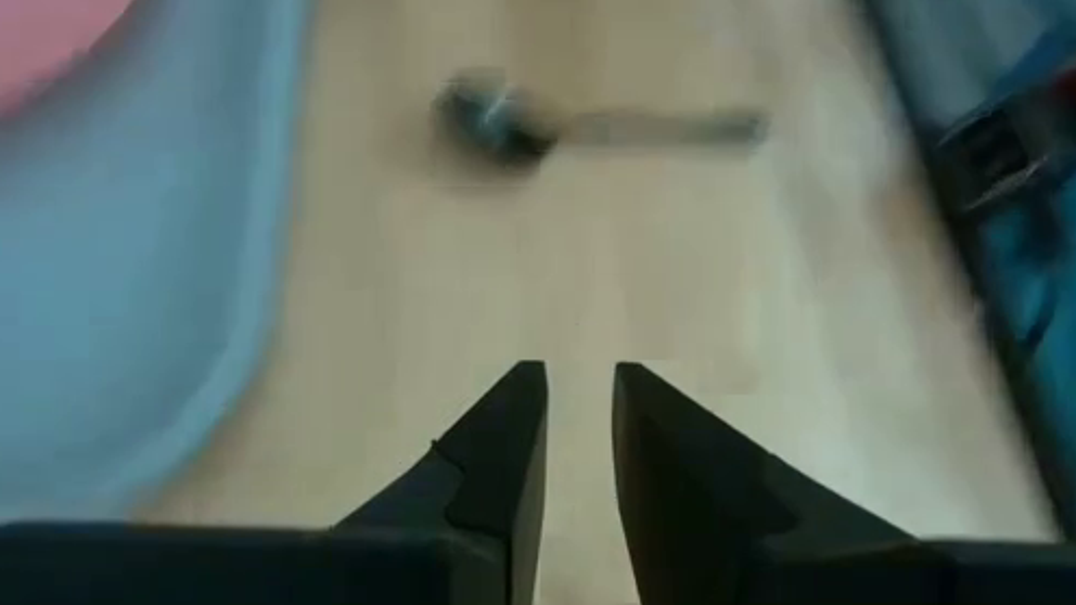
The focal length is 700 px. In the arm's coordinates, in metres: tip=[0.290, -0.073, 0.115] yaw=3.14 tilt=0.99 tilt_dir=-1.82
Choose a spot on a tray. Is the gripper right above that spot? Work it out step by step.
Tray: at (44, 267)
Where the gripper would land: (406, 555)
Error right in the picture ≈ -0.114 m
Error up in the picture ≈ 0.070 m
Picture right, in the arm's axes = (cos(yaw), sin(yaw)) = (cos(3.14), sin(3.14)) = (-1.000, 0.002)
Picture up, in the arm's axes = (-sin(yaw), cos(yaw)) = (-0.002, -1.000)
Move = error right × picture right + error up × picture up = -0.114 × (-1.000, 0.002) + 0.070 × (-0.002, -1.000) = (0.114, -0.070) m
Target = tip + move = (0.290, -0.073) + (0.114, -0.070) = (0.404, -0.143) m
Length of the move = √(0.114² + (-0.070)²) = 0.134 m
Lined up (within 0.02 m)? 0.134 ≥ 0.02, so no
